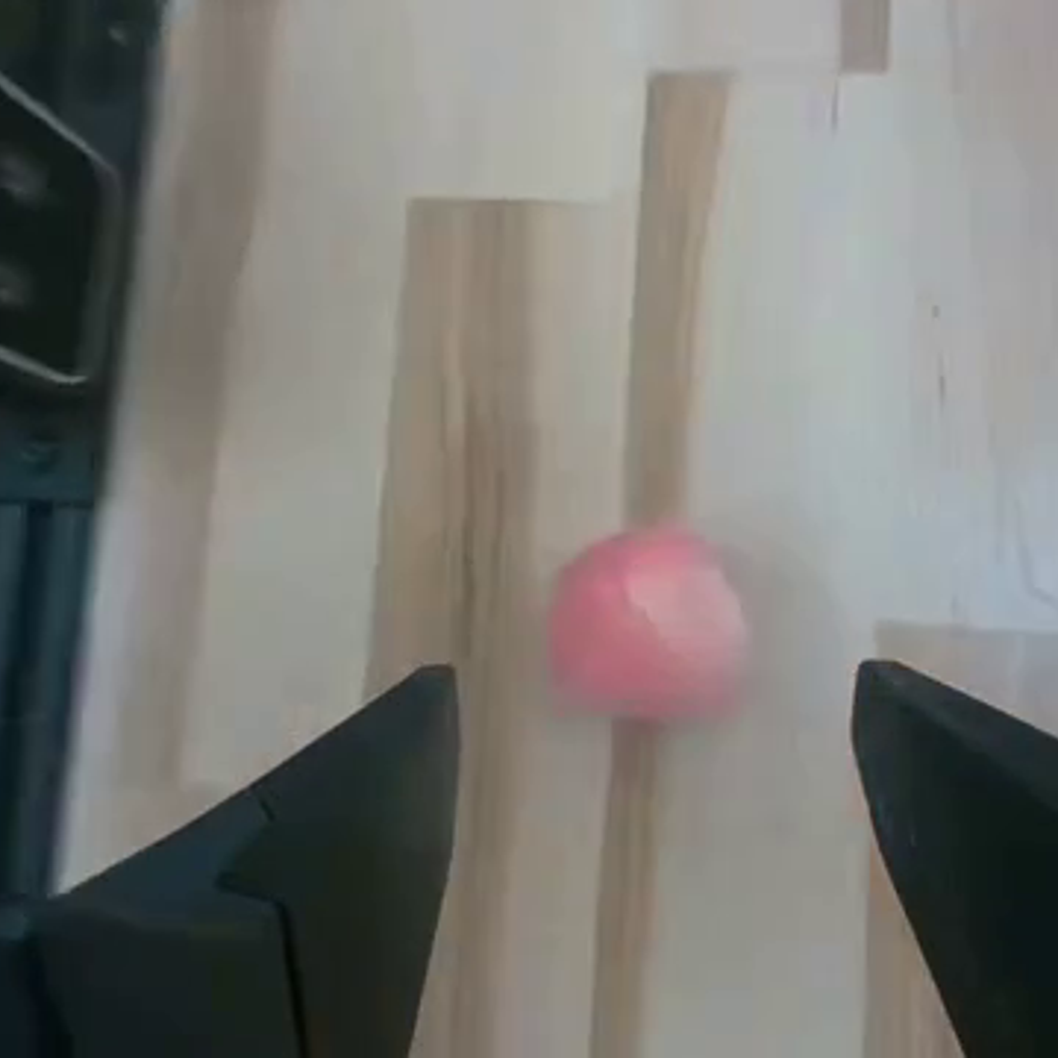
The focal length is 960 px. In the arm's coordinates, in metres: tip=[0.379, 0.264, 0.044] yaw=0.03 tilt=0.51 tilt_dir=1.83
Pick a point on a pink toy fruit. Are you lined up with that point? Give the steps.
Pink toy fruit: pixel (648, 624)
Going straight down, the gripper lands at: (666, 690)
Error right in the image: about -0.003 m
Error up in the image: about 0.010 m
Image right, in the arm's axes = (cos(yaw), sin(yaw)) = (cos(0.03), sin(0.03)) = (1.000, 0.030)
Image up, in the arm's axes = (-sin(yaw), cos(yaw)) = (-0.030, 1.000)
Move = error right * image right + error up * image up = -0.003 * (1.000, 0.030) + 0.010 * (-0.030, 1.000) = (-0.003, 0.010) m
Target = tip + move = (0.379, 0.264) + (-0.003, 0.010) = (0.376, 0.274) m
Distance to move = sqrt((-0.003)^2 + 0.010^2) = 0.010 m
Lined up (within 0.02 m)? 0.010 < 0.02, so yes
